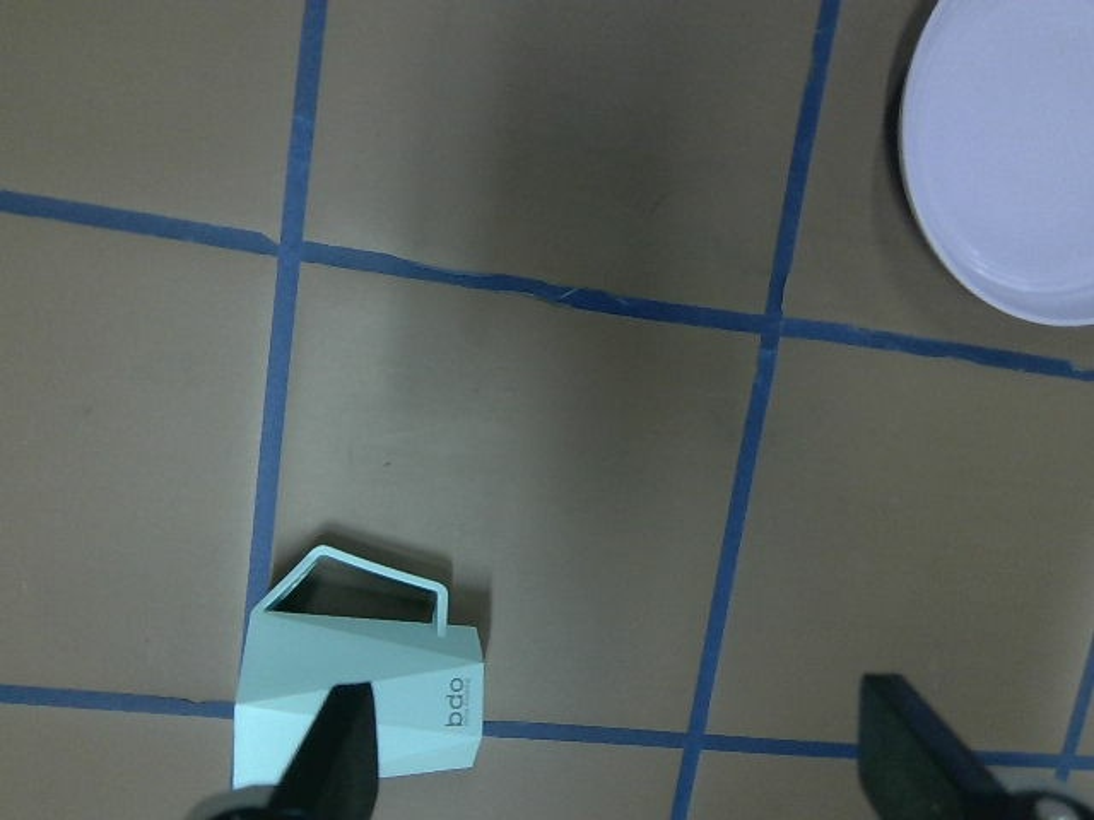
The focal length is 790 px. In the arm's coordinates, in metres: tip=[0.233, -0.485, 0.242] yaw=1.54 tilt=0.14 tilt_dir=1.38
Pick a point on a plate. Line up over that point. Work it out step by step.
Plate: at (1007, 161)
Going straight down, the gripper lands at: (510, 460)
Offset right in the image ≈ 0.260 m
Offset up in the image ≈ 0.148 m
Image right, in the arm's axes = (cos(yaw), sin(yaw)) = (cos(1.54), sin(1.54)) = (0.031, 1.000)
Image up, in the arm's axes = (-sin(yaw), cos(yaw)) = (-1.000, 0.031)
Move = offset right × image right + offset up × image up = 0.260 × (0.031, 1.000) + 0.148 × (-1.000, 0.031) = (-0.140, 0.265) m
Goal = tip + move = (0.233, -0.485) + (-0.140, 0.265) = (0.093, -0.220) m
Distance to move = √((-0.140)² + 0.265²) = 0.300 m
Lined up to begin with (within 0.02 m)? 0.300 ≥ 0.02, so no
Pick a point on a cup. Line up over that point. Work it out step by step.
Cup: at (419, 697)
Going straight down, the gripper lands at: (510, 460)
Offset right in the image ≈ -0.048 m
Offset up in the image ≈ -0.095 m
Image right, in the arm's axes = (cos(yaw), sin(yaw)) = (cos(1.54), sin(1.54)) = (0.031, 1.000)
Image up, in the arm's axes = (-sin(yaw), cos(yaw)) = (-1.000, 0.031)
Move = offset right × image right + offset up × image up = -0.048 × (0.031, 1.000) + (-0.095) × (-1.000, 0.031) = (0.094, -0.051) m
Goal = tip + move = (0.233, -0.485) + (0.094, -0.051) = (0.327, -0.536) m
Distance to move = √(0.094² + (-0.051)²) = 0.107 m
Lined up to begin with (within 0.02 m)? 0.107 ≥ 0.02, so no
